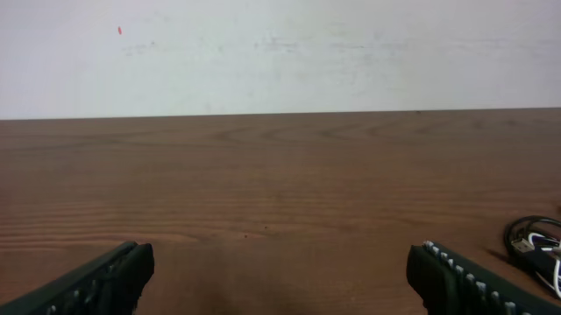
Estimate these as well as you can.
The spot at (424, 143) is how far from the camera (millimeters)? 517 mm
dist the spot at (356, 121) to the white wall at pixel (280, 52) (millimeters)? 205 mm
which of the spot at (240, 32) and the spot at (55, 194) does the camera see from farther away The spot at (240, 32)
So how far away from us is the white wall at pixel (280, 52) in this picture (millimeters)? 547 mm
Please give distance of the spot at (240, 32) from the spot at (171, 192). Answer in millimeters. 320 mm
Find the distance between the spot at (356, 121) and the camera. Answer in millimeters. 589 mm
